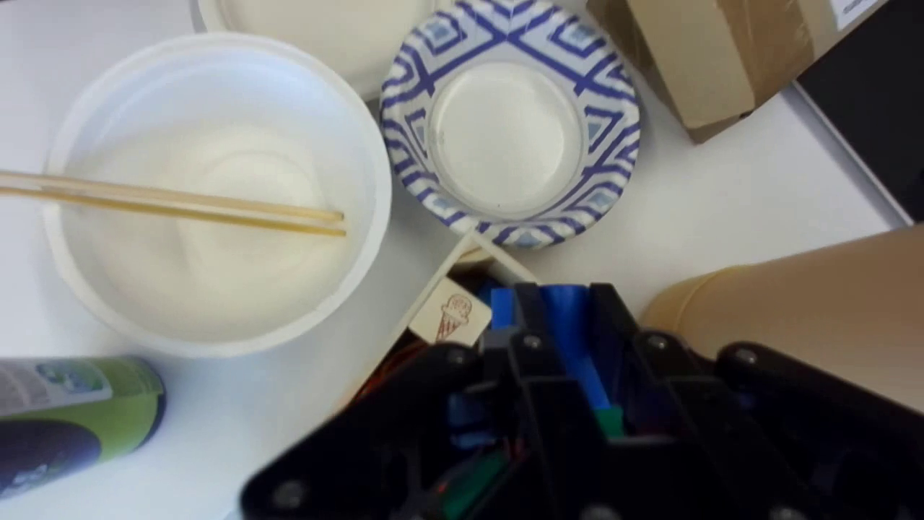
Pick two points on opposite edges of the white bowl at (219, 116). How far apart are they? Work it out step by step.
Real size ≈ 15.7 cm
Edges: (218, 34), (218, 356)
Size in pixels = 356 - 34 = 322 px
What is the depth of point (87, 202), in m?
0.24
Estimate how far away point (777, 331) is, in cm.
22.1
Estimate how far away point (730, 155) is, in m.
0.37
